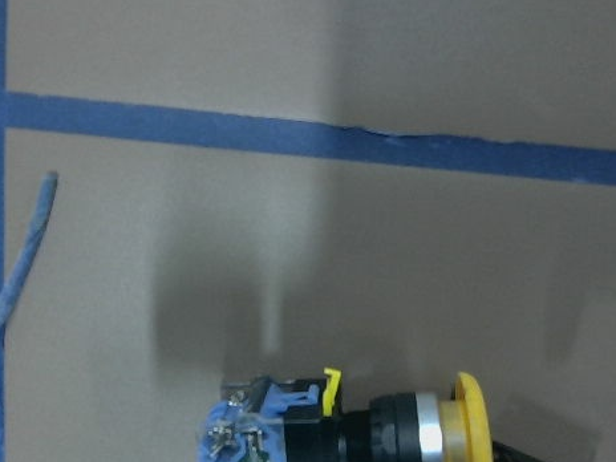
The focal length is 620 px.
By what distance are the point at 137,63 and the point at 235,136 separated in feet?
0.11

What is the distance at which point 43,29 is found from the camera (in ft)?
0.60

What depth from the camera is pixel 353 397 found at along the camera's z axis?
19.0 centimetres

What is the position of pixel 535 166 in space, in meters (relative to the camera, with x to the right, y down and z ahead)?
(0.067, -0.019, 0.180)

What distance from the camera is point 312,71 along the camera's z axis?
18.0 centimetres

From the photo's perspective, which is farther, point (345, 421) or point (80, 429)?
point (80, 429)

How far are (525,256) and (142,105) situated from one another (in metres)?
0.12

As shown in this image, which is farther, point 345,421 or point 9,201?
point 9,201

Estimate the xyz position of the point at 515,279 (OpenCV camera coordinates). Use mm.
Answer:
(63, 15, 184)

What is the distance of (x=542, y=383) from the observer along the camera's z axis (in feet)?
0.61

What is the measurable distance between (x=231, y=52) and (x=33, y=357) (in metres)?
0.11

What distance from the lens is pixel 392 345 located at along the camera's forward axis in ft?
0.62

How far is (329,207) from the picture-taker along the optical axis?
7.24 inches

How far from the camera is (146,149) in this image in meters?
0.18

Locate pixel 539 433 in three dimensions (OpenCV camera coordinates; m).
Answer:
(0.073, 0.064, 0.189)

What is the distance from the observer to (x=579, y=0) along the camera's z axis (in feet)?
0.57

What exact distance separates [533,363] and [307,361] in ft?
0.23

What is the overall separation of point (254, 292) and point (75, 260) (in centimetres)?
5.4

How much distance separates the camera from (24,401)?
0.636 ft

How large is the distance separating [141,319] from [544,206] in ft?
0.41
